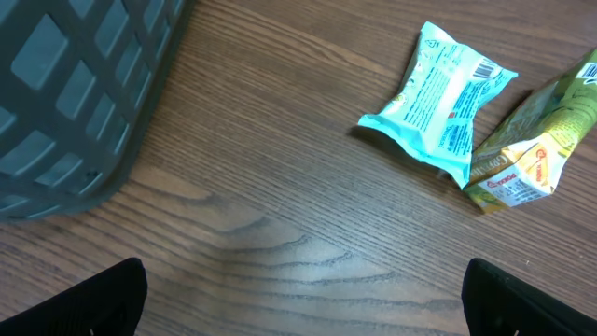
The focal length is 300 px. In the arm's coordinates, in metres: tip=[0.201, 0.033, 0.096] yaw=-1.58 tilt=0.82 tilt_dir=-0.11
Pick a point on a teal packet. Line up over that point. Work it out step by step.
Teal packet: pixel (454, 79)
Going straight down, the gripper lands at: (279, 279)
Error right in the image ≈ 0.128 m
Error up in the image ≈ 0.144 m
Image right, in the arm's axes = (cos(yaw), sin(yaw)) = (cos(-1.58), sin(-1.58)) = (-0.009, -1.000)
Image up, in the arm's axes = (-sin(yaw), cos(yaw)) = (1.000, -0.009)
Move = error right × image right + error up × image up = 0.128 × (-0.009, -1.000) + 0.144 × (1.000, -0.009) = (0.143, -0.129) m
New position = tip + move = (0.201, 0.033) + (0.143, -0.129) = (0.344, -0.096) m
Length of the move = √(0.143² + (-0.129)²) = 0.193 m
Lined up to begin with (within 0.02 m)? 0.193 ≥ 0.02, so no
